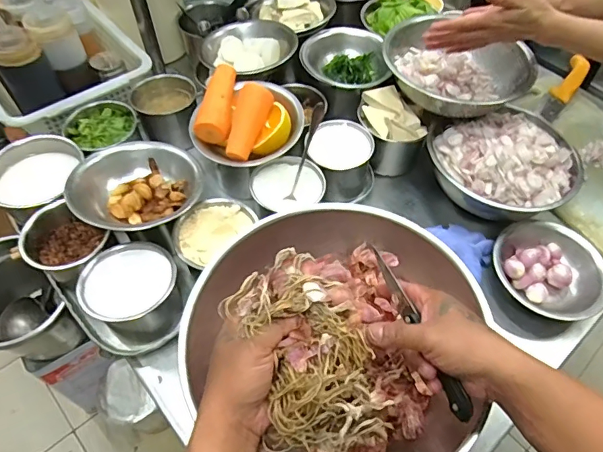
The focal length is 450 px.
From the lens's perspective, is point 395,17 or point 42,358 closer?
point 395,17

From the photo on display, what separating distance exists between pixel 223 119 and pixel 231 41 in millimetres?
211

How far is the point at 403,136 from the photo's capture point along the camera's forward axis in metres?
0.669

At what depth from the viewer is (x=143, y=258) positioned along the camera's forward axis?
1.847 feet

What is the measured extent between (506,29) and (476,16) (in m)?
0.046

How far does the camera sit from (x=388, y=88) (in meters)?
0.685

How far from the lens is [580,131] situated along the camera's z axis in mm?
769

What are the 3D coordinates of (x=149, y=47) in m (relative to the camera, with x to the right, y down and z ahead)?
(-0.262, -0.310, 0.807)

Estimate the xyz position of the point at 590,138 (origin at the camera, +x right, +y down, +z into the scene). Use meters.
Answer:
(0.501, -0.152, 0.755)

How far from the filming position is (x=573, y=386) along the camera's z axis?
34.1cm

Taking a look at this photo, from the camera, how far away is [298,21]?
780 millimetres

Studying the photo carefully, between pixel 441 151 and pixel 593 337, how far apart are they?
1.313 meters

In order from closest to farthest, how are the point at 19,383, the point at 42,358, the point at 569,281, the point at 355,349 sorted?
1. the point at 355,349
2. the point at 569,281
3. the point at 42,358
4. the point at 19,383

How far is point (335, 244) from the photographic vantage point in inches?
23.50

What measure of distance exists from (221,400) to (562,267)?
0.489 m

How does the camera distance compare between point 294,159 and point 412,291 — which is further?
point 294,159

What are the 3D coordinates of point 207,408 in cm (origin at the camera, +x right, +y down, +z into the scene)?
(-7.2, 14.0, 35.5)

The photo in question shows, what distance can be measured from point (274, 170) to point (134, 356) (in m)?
0.294

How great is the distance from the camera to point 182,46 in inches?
34.03

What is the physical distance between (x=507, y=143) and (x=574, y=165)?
0.119 metres

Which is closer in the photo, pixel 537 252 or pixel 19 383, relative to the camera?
pixel 537 252

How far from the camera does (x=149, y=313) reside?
0.556 meters

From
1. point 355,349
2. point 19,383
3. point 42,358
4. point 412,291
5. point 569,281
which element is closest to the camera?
point 355,349
